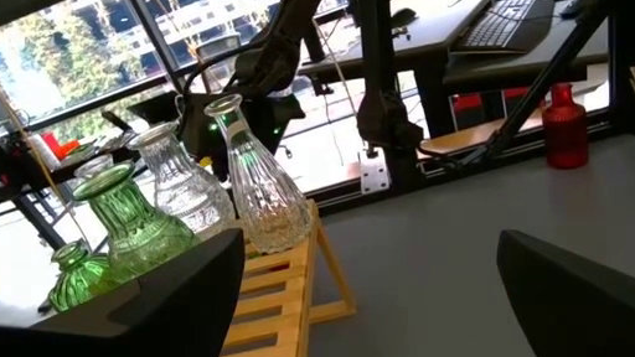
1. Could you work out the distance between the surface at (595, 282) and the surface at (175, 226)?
313 mm
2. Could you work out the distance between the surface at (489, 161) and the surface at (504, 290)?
275 mm
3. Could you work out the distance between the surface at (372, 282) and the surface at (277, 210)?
231 mm
